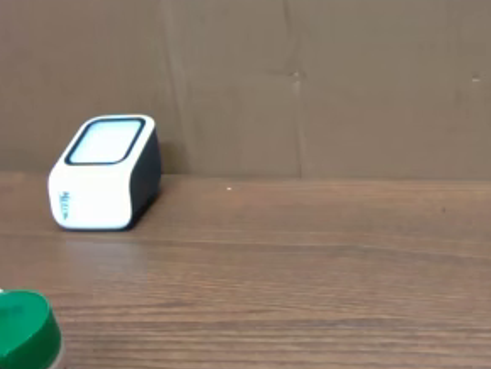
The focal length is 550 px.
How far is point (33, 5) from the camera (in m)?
0.658
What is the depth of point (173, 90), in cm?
65.7
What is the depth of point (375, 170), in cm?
63.7
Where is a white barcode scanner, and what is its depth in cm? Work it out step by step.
Location: (104, 175)
Edge pixels: (51, 172), (159, 172)
Span in pixels = 159 - 51 = 108 px
True span ≈ 11.1 cm
Depth = focal length * true span / span in pixels = 550 * 11.1 / 108 = 56.5 cm
